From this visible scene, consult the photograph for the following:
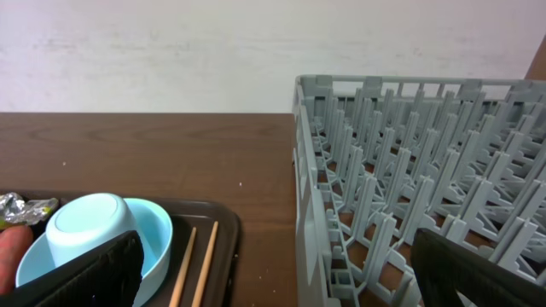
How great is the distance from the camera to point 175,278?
0.870ft

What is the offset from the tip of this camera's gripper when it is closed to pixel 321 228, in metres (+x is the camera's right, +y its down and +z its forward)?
(0.033, 0.015, 0.086)

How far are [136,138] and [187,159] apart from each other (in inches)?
5.12

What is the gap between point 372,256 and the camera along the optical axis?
0.226m

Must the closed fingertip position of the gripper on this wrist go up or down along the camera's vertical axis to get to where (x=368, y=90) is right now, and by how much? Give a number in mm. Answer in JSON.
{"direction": "up", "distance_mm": 148}

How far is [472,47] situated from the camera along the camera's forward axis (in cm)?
55.4

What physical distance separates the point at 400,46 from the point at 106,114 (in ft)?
2.091

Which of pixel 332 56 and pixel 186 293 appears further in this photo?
pixel 332 56

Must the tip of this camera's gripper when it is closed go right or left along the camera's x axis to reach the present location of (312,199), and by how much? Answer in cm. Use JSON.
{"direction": "right", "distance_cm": 3.1}

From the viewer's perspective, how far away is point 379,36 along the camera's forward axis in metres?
0.542

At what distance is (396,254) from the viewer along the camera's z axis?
0.263 metres

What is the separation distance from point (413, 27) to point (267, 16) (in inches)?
11.21

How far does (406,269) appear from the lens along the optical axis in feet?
0.842

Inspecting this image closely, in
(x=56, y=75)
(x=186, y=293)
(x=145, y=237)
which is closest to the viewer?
(x=186, y=293)

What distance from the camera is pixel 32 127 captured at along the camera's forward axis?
546 millimetres

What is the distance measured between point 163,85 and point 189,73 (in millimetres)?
65

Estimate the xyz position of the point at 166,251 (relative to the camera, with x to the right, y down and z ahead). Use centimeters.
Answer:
(-9.1, 8.7, 24.3)

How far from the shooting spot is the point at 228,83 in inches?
23.01

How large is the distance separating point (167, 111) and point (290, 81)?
278mm

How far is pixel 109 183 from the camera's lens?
1.298ft

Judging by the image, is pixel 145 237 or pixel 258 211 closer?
pixel 145 237

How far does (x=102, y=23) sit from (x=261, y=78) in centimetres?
32.1

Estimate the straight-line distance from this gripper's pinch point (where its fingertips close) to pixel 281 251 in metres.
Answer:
0.218

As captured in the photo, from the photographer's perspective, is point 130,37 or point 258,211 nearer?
point 258,211

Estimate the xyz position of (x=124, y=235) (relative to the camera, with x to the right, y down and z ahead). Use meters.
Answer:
(-0.046, 0.026, 0.087)

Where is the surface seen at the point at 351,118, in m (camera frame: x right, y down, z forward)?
(0.157, -0.066, 0.532)

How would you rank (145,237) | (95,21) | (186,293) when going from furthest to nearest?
(95,21) → (145,237) → (186,293)
